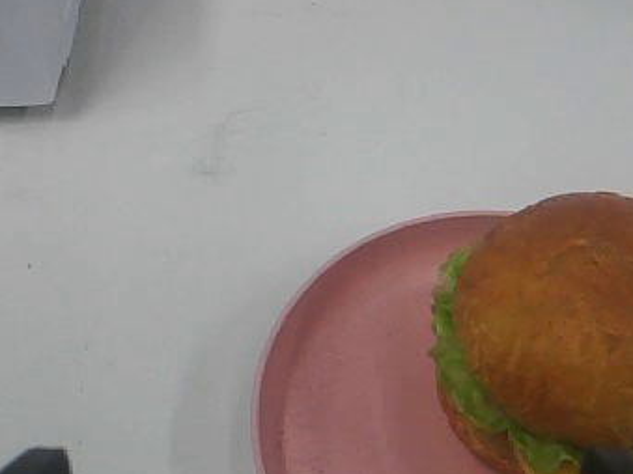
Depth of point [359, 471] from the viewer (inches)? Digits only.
14.7
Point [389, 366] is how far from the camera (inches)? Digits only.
16.0
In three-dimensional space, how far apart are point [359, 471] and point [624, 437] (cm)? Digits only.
11.1
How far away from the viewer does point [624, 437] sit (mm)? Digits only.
308
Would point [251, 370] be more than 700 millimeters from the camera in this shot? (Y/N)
N.
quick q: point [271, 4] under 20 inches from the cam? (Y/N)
N.
